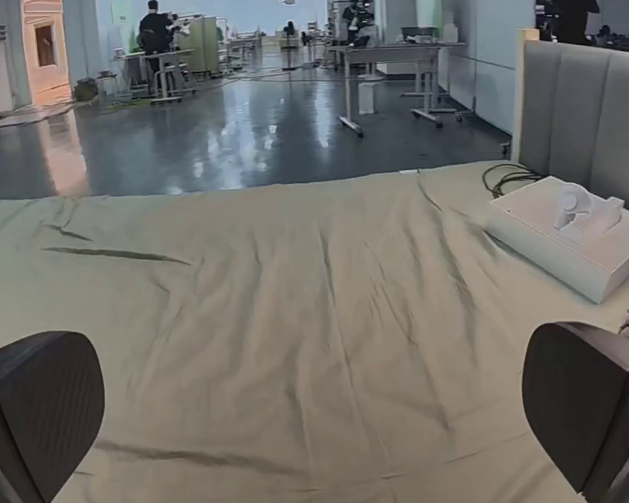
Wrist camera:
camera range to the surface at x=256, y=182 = 2.34 metres
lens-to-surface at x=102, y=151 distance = 3.16 metres
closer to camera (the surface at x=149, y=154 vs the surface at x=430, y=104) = the surface at x=149, y=154
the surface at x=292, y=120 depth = 3.63 metres
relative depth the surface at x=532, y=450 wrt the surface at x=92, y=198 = -0.62 metres
